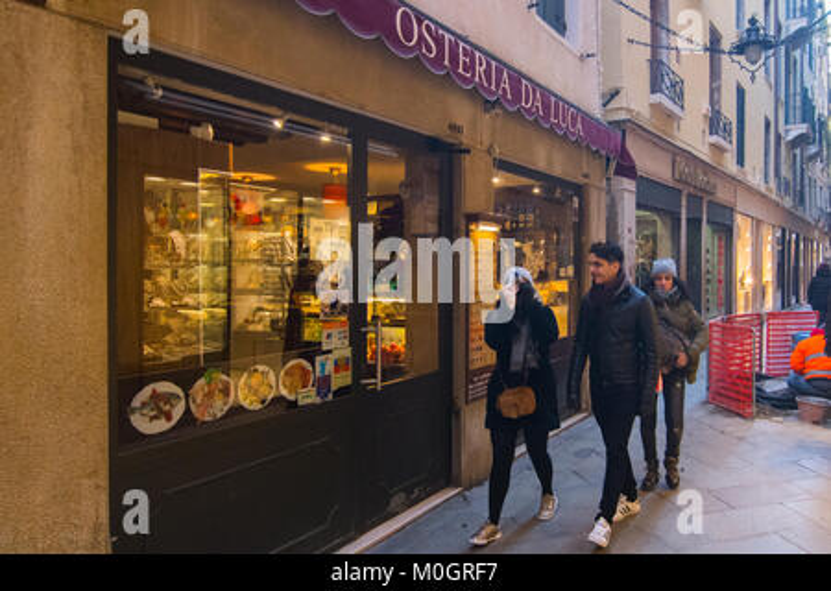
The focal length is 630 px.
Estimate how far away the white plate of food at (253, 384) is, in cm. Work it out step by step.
Endpoints: (255, 365), (255, 410)
Physical size ≈ 27.5 cm
Size in the image = 410 − 365 = 45 px
Depth = focal length × physical size ÷ size in the image = 630 × 27.5 ÷ 45 = 385.0 cm
